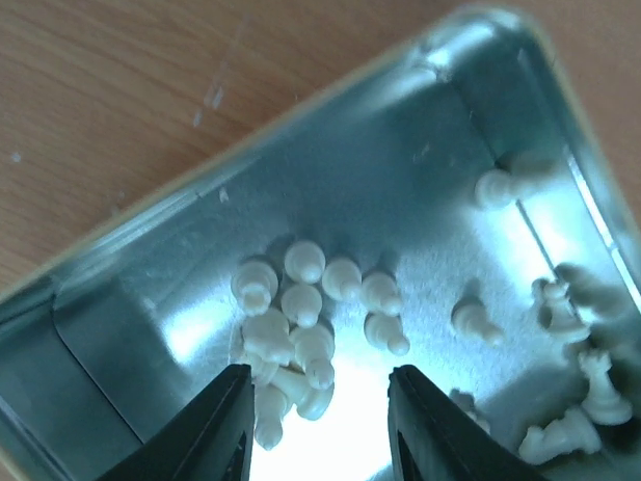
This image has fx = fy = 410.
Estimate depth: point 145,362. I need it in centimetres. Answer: Approx. 15.6 centimetres.
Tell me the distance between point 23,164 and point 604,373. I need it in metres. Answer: Approx. 0.248 metres.
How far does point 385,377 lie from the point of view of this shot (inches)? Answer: Approx. 6.8 inches.
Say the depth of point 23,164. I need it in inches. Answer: Approx. 5.8 inches.
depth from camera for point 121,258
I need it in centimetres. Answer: Approx. 15.1 centimetres.
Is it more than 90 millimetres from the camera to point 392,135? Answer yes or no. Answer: Yes.
